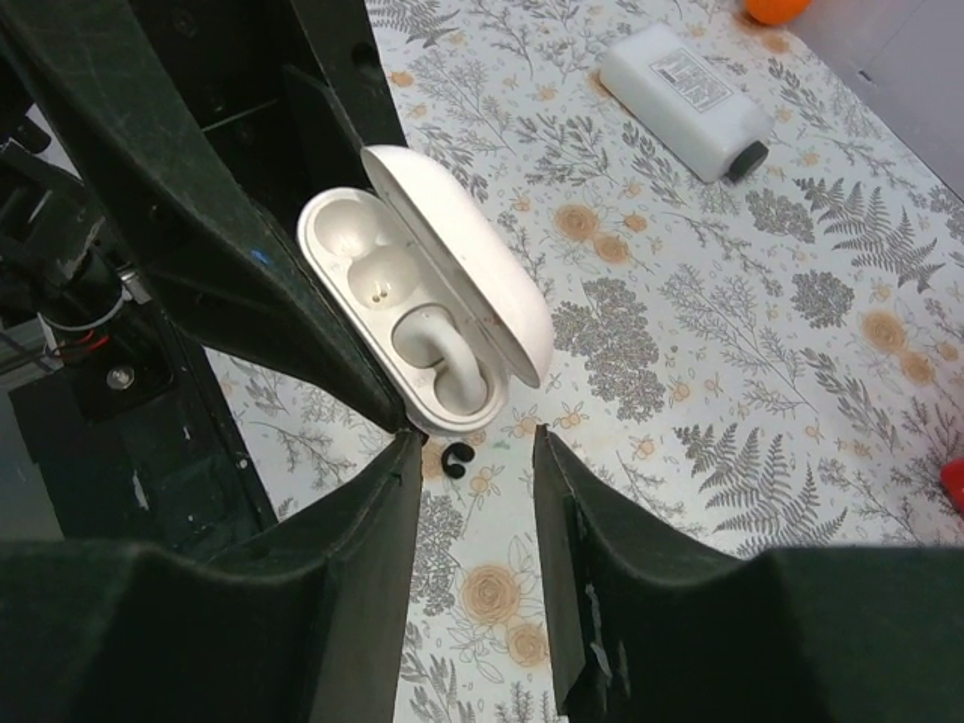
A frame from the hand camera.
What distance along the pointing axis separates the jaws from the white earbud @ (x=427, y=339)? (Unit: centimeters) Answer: 0.9
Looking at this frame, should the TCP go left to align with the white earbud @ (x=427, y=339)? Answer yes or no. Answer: yes
